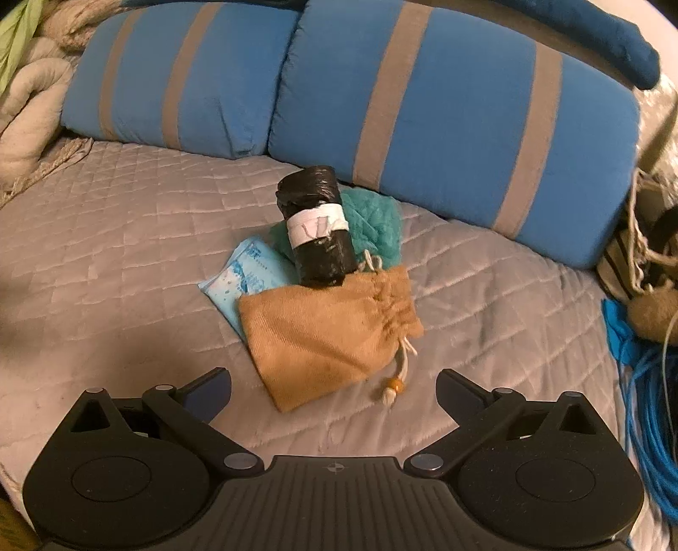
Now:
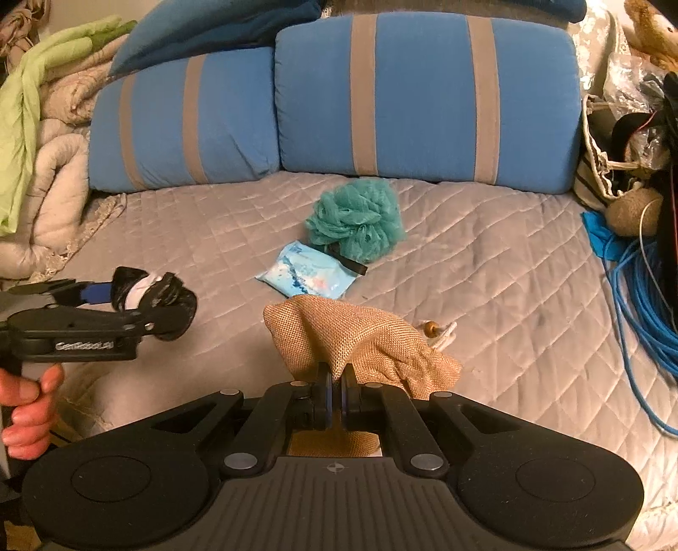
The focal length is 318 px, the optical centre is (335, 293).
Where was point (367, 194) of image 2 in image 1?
[365, 212]
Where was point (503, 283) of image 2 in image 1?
[513, 377]
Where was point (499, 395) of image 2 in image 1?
hidden
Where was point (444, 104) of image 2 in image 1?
[483, 129]
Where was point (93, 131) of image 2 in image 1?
[81, 62]
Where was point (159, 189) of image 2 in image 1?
[127, 143]
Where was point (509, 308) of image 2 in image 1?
hidden
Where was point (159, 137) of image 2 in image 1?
[143, 83]
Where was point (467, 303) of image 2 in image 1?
hidden
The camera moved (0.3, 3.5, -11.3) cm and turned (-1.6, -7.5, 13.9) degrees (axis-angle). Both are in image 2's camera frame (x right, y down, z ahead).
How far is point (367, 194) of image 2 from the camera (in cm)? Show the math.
Same point in image 1: (365, 212)
Lens distortion: small
Without the rotation = (365, 212) rotated by (1.6, 7.5, -13.9) degrees = (386, 191)
Disparity in x = 386 - 367 = 19 px
Pixels from centre = 386 - 335 = 51 px
Depth = (focal length × move right - pixels from centre × move ahead) / disparity = (318 × 0.3 - 51 × (-11.3)) / 19 = (95.4 - (-576.3)) / 19 = 671.7 / 19 = 35.4 cm
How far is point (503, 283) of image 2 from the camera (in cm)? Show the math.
Same point in image 1: (513, 377)
Lens distortion: too large to triangulate
Depth ≈ 32.9 cm
